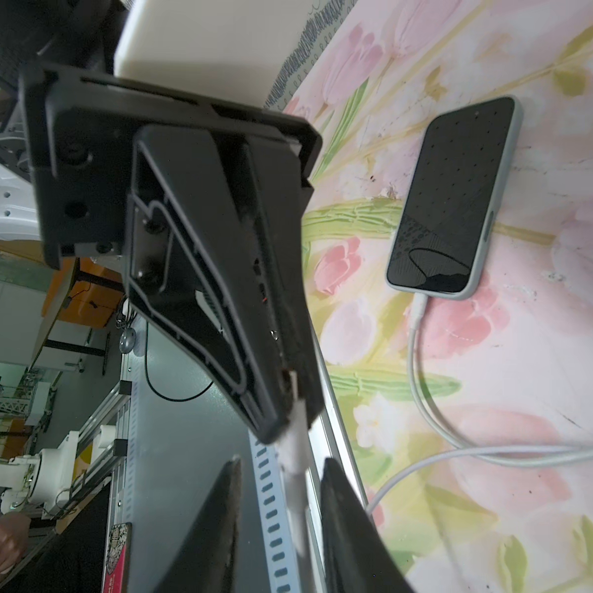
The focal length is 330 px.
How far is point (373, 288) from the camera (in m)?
0.31
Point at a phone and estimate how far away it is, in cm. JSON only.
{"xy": [440, 241], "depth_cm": 26.2}
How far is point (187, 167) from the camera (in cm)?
9.2
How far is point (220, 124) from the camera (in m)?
0.10
